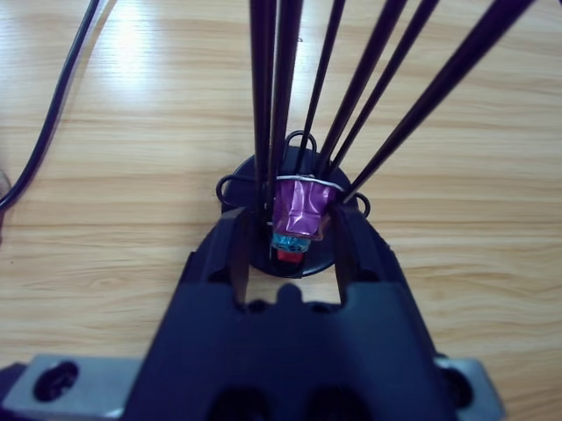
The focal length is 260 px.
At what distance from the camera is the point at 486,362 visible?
0.663 ft

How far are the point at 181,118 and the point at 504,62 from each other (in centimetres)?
35.4

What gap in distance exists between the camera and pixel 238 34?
258 millimetres

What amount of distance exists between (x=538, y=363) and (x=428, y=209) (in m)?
0.154

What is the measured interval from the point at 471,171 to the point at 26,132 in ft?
1.290

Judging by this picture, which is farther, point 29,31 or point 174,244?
point 29,31

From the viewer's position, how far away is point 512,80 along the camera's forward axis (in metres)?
0.281

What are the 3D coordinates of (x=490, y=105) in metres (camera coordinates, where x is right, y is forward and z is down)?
(0.211, 0.269, -0.122)

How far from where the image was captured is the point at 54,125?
0.213 m

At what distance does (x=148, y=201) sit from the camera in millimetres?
206

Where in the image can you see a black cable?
(53, 115)

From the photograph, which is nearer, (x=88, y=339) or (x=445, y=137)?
(x=88, y=339)

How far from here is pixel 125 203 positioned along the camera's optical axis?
20.3 centimetres

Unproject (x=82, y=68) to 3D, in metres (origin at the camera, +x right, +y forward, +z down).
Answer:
(-0.185, 0.229, -0.139)

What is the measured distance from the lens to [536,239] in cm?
23.5

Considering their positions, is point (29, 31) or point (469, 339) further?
point (29, 31)

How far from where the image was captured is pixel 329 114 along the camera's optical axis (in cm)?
24.5

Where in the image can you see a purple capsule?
[299, 211]

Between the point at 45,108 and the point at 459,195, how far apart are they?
0.372m
